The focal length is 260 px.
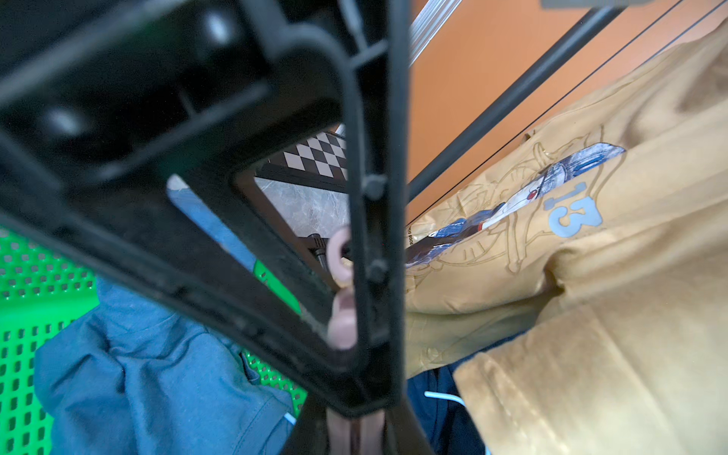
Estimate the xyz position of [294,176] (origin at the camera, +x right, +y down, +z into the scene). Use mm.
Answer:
(-117, -81, 482)

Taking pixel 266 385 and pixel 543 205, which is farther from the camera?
pixel 266 385

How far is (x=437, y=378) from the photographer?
371 millimetres

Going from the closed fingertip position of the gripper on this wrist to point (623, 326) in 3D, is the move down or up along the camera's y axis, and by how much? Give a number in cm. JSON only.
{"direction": "up", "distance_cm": 2.0}

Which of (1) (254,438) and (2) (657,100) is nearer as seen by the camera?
(1) (254,438)

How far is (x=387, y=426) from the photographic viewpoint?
0.06 meters

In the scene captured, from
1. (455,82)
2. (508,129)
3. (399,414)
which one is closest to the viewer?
(399,414)

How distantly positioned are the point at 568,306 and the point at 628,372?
5.8 centimetres

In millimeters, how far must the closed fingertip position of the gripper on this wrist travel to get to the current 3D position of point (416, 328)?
166

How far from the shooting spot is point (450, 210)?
464mm

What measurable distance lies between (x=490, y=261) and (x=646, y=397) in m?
0.15

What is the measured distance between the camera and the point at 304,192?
505mm

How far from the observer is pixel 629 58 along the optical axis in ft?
1.28

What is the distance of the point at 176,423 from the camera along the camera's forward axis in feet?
0.63

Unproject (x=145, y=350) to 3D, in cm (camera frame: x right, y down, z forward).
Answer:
(-16.9, 9.6, 20.4)

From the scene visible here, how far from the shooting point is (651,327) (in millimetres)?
74

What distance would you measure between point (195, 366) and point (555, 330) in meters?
0.26

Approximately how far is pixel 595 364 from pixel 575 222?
0.13 metres

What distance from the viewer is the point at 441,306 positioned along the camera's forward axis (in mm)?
210

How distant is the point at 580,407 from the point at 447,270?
17.0 centimetres

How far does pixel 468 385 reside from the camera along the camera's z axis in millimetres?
91

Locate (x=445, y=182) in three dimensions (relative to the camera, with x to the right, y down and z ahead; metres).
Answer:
(0.205, -0.085, 0.585)

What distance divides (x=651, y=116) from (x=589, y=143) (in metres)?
0.07

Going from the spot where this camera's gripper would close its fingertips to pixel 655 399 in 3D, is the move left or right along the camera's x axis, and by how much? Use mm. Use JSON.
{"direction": "right", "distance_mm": 72}

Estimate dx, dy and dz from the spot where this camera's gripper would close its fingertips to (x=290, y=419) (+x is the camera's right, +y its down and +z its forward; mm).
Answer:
(-54, 99, 112)

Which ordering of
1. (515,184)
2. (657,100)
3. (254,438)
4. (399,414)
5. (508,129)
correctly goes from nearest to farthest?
(399,414), (254,438), (657,100), (515,184), (508,129)

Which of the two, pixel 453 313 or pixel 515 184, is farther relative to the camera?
pixel 515 184
